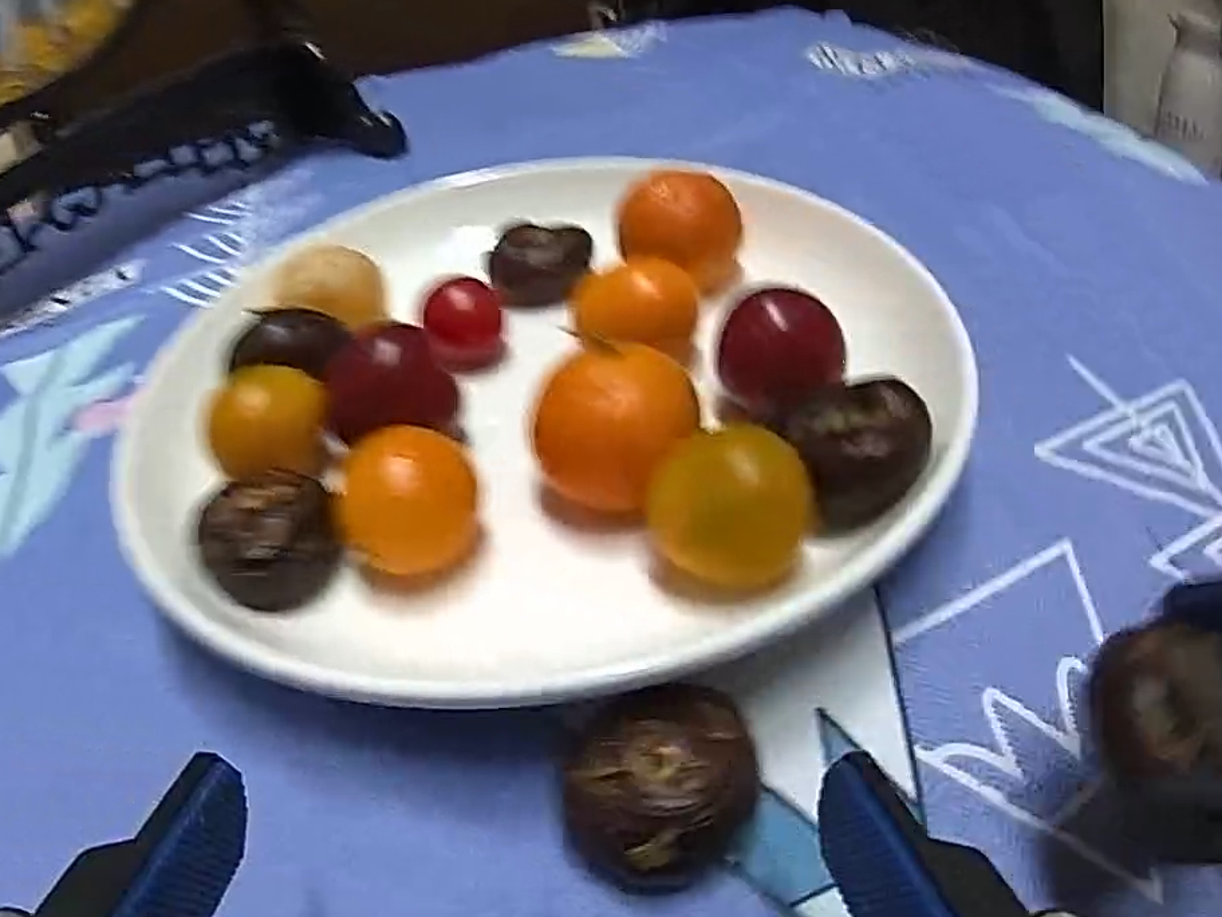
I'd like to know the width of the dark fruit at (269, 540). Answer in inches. Just about 1.4 in.
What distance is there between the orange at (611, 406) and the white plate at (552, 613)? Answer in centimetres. It's about 5.1 cm.
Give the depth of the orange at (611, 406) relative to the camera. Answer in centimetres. 19.0 cm or so.
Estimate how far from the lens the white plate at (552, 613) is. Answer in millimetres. It's roughly 196 mm from the lens.
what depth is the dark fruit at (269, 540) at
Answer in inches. About 7.7 in from the camera.
